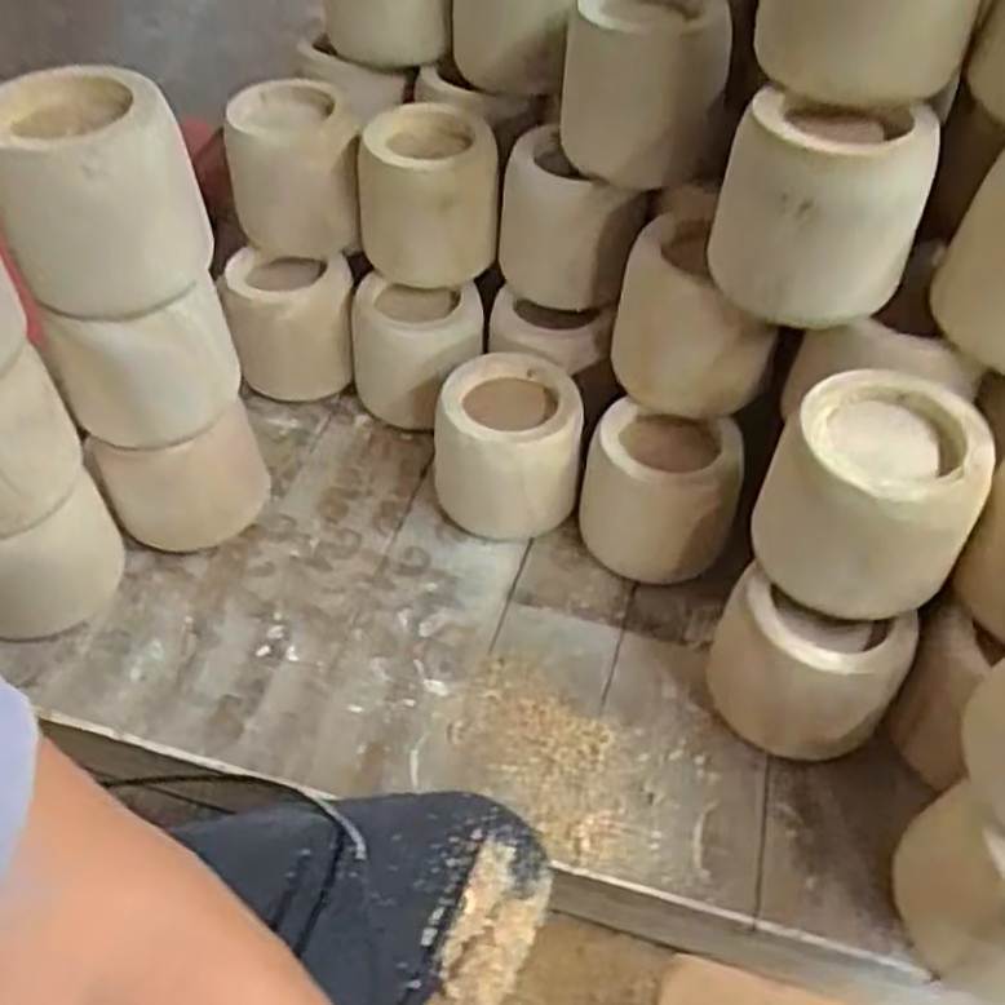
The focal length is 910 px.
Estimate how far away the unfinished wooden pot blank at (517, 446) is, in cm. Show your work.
Endpoints: (508, 352), (508, 541)
Real size ≈ 18.3 cm
Size in pixels = 541 − 352 = 189 px
Depth = focal length × real size / size in pixels = 910 × 18.3 / 189 = 88.1 cm
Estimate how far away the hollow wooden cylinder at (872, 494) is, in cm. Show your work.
Endpoints: (916, 376), (828, 616)
Real size ≈ 17.8 cm
Size in pixels = √((916 − 828)² + (616 − 376)²) = 256 px
Depth = focal length × real size / size in pixels = 910 × 17.8 / 256 = 63.3 cm
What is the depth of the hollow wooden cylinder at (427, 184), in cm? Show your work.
Endpoints: (427, 102), (427, 288)
Real size ≈ 19.4 cm
Size in pixels = 288 − 102 = 186 px
Depth = focal length × real size / size in pixels = 910 × 19.4 / 186 = 94.9 cm
